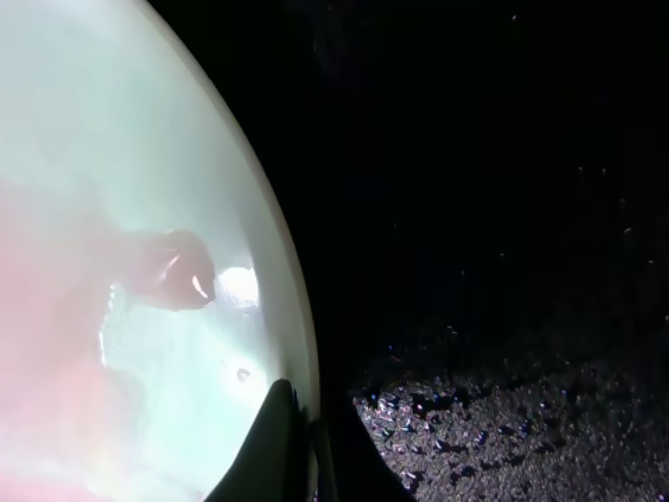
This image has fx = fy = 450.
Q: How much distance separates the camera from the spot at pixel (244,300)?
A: 9.2 centimeters.
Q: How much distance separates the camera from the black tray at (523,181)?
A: 8.4 centimeters.
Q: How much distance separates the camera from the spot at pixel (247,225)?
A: 8.7 centimeters.
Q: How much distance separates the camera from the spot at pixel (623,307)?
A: 8.8 centimeters.
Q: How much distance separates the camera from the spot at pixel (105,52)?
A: 8.0 centimeters.
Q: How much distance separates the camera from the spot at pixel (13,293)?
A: 10.1 centimeters.
